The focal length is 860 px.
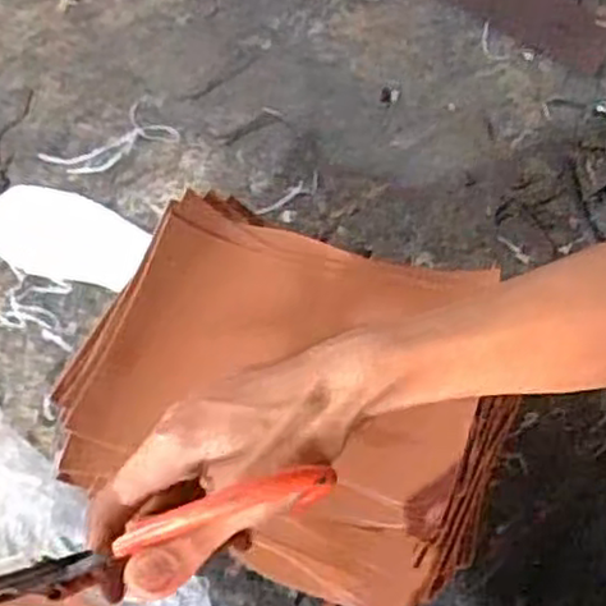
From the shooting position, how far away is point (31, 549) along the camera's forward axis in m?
0.656

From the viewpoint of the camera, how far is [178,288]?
0.611 m

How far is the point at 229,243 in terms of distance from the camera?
0.623 metres

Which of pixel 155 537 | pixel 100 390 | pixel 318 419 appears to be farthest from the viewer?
pixel 100 390

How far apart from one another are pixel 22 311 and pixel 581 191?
501 millimetres

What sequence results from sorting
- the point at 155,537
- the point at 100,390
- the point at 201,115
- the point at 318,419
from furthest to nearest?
the point at 201,115 > the point at 100,390 > the point at 318,419 > the point at 155,537

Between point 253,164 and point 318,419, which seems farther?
point 253,164

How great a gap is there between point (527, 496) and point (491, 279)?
175 mm

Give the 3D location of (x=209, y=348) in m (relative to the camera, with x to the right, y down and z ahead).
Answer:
(-0.063, 0.031, 0.605)

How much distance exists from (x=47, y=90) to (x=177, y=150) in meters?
0.158

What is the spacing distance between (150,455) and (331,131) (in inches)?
19.39

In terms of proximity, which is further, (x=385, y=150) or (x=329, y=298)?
(x=385, y=150)

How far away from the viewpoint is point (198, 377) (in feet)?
1.966

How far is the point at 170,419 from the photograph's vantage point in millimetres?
402

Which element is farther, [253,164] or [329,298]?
[253,164]

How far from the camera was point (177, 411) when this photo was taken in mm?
405

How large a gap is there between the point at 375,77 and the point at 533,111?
0.160 meters

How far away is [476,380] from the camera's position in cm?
41.4

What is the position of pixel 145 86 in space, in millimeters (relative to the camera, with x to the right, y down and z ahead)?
(-154, -214, 864)

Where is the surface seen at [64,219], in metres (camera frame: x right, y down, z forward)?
(-0.214, -0.077, 0.809)

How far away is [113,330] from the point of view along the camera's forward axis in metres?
0.594

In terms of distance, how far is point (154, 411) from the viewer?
0.588 meters

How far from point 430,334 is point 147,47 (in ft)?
1.966
